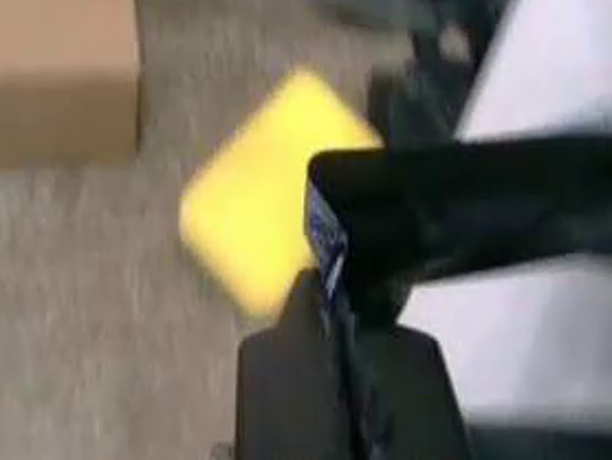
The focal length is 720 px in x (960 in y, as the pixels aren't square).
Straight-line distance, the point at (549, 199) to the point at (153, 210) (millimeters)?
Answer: 297 mm.
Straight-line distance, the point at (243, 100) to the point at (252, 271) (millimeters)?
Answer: 106 mm.
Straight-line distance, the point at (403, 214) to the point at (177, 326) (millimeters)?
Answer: 265 mm.
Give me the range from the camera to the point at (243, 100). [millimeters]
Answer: 439 mm.
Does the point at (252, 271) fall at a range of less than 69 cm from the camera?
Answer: Yep.
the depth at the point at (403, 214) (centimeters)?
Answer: 12.0 cm.
